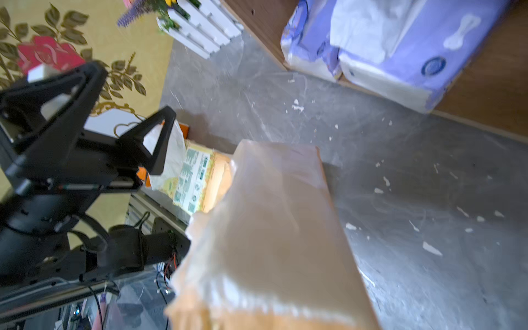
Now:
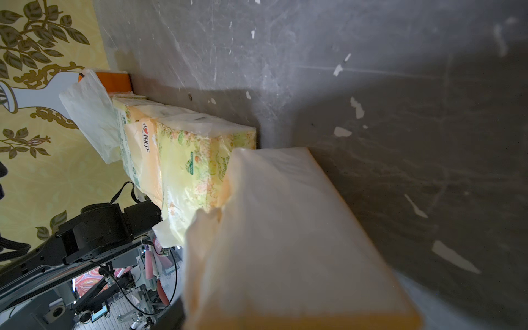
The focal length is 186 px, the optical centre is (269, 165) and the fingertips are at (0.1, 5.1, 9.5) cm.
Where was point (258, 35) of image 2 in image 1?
[334, 140]
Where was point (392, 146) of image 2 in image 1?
[403, 199]
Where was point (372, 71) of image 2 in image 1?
[396, 169]
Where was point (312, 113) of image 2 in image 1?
[362, 180]
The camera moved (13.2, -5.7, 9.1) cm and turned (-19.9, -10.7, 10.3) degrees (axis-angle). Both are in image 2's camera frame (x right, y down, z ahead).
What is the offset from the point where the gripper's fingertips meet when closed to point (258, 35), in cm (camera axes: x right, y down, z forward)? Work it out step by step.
In image 1: (334, 140)
Lens distortion: small
With the camera's turn undone = (334, 140) rotated by (19.9, 10.7, -10.3) degrees = (375, 43)
Shift in x = 375 - 258 = 117 px
Pixels from centre = 375 - 269 = 106 px
Depth = (focal length * move right - pixels from centre * move ahead) / shift = (186 * 13.2 - 106 * 9.1) / 117 = (2455.2 - 964.6) / 117 = 1490.6 / 117 = 12.7 cm
Right of the camera ~ -0.8 cm
Down from the camera ~ -8.3 cm
From the fingertips = (right, down, depth) - fingertips = (-0.8, -8.3, 12.7) - (0.1, 5.1, 9.5) = (-0.9, -13.4, 3.2) cm
Between the fingers? no
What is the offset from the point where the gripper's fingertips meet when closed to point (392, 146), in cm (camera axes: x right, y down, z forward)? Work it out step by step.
In image 1: (403, 199)
Lens distortion: small
With the camera's turn undone = (403, 199) rotated by (19.9, 10.7, -10.3) degrees = (467, 101)
Shift in x = 467 - 392 = 75 px
Pixels from centre = 467 - 269 = 198 px
Depth = (focal length * move right - pixels from centre * move ahead) / shift = (186 * 13.2 - 198 * 9.1) / 75 = (2455.2 - 1801.8) / 75 = 653.4 / 75 = 8.7 cm
Right of the camera = (x - centre x) * depth / focal length = (392 - 269) * 8.7 / 186 = 5.8 cm
Down from the camera = (y - centre y) * depth / focal length = (146 - 165) * 8.7 / 186 = -0.9 cm
From the fingertips = (right, down, depth) - fingertips = (5.8, -0.9, 8.7) - (0.1, 5.1, 9.5) = (5.7, -6.0, -0.8) cm
Between the fingers? no
